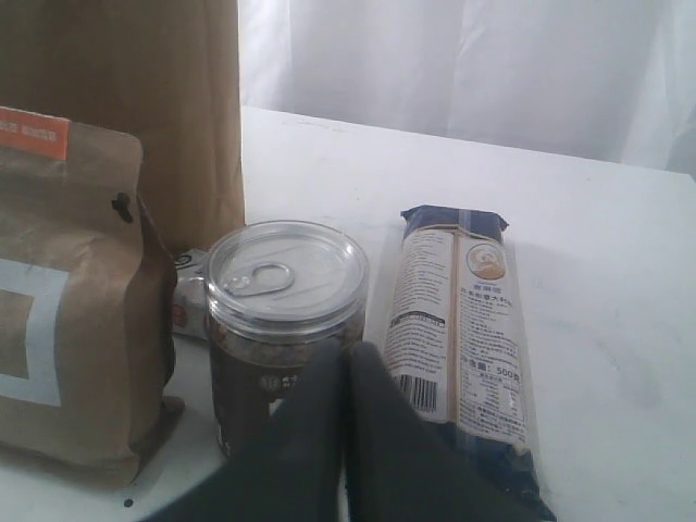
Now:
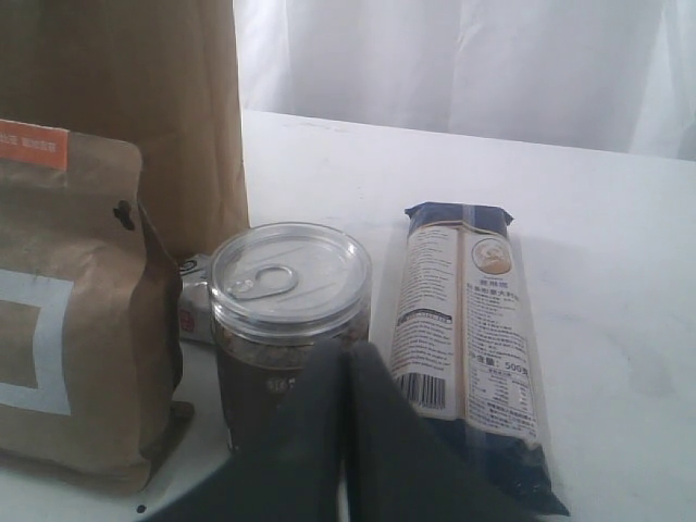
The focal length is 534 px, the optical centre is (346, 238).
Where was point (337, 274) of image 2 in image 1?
[334, 274]
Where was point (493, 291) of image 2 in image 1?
[486, 296]
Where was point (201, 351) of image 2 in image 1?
[194, 347]
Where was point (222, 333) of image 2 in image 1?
[217, 329]
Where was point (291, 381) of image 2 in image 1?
[285, 379]
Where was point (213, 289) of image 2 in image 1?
[210, 285]
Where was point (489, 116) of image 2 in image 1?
[488, 122]
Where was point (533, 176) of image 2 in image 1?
[529, 183]
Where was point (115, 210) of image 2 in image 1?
[114, 202]
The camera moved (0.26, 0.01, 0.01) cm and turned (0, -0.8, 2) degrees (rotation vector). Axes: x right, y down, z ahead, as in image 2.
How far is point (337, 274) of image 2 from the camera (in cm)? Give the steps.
Same point in image 1: (334, 274)
Lens distortion: small
Corrected for the turn = (334, 274) rotated by (0, 0.8, -2) degrees = (343, 274)
Shift in x = 343 - 337 = 6 px, too small to triangulate
Depth by eye ≈ 26.1 cm
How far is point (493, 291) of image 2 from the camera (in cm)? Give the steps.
Same point in image 1: (486, 296)
Lens distortion: small
Corrected for the turn = (486, 296) rotated by (0, 0.8, -2) degrees = (496, 291)
Shift in x = 496 - 493 = 3 px, too small to triangulate
Depth by eye ≈ 39.8 cm
